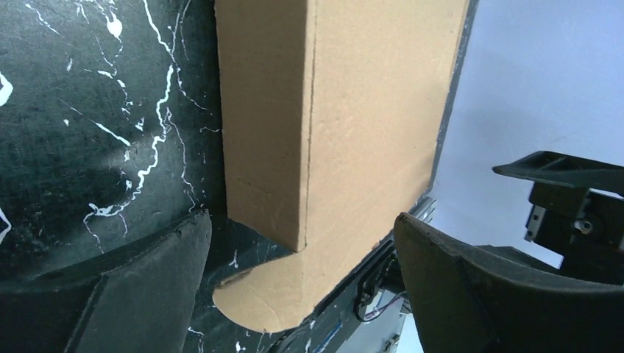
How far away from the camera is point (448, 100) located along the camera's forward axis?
628 millimetres

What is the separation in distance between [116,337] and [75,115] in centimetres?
9.5

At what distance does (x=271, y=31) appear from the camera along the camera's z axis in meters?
0.142

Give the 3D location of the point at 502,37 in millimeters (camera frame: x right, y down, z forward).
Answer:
(384, -279, 614)

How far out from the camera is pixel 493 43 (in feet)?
2.054

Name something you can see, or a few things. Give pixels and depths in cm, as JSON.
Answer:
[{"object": "box", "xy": [353, 110], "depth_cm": 18.5}]

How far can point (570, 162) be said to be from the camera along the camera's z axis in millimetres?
316

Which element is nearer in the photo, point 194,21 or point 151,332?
point 151,332

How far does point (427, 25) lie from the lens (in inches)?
9.55

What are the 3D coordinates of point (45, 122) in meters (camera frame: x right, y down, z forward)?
(-0.099, -0.022, 0.119)

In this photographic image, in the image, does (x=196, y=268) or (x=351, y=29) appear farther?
(x=351, y=29)

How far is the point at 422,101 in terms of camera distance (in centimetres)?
28.4

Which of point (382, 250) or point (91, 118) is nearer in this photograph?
point (91, 118)

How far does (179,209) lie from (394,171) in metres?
0.180

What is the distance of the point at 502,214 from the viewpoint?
702 mm

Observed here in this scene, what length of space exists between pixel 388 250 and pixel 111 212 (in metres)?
0.503

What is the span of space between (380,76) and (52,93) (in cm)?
16.7

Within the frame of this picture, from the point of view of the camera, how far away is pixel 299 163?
157mm
